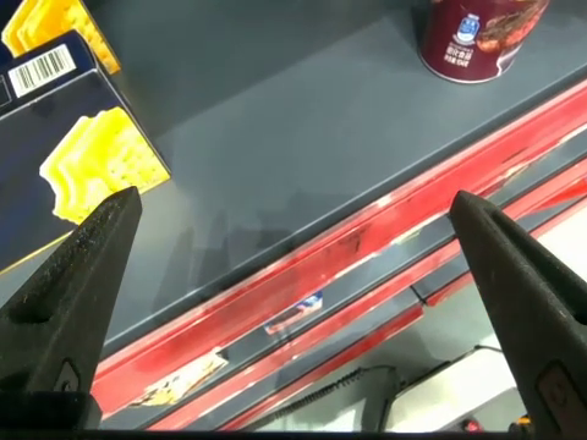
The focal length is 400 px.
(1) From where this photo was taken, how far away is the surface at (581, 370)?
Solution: Approximately 3 inches.
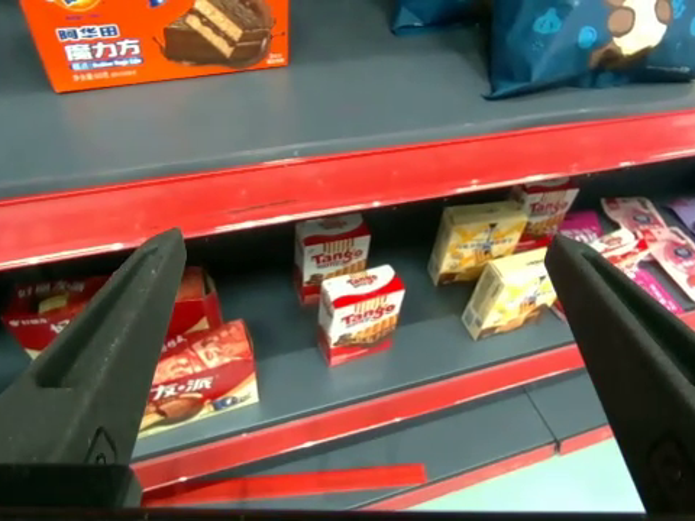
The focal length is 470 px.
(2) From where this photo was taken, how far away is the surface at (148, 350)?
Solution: Approximately 4 inches.
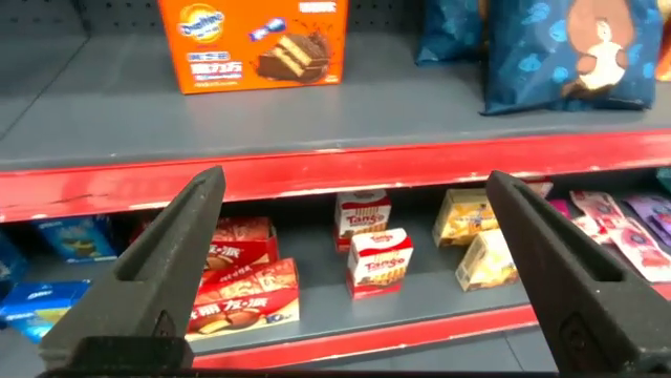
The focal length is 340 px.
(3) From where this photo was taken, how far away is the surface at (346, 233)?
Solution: Approximately 26 inches.
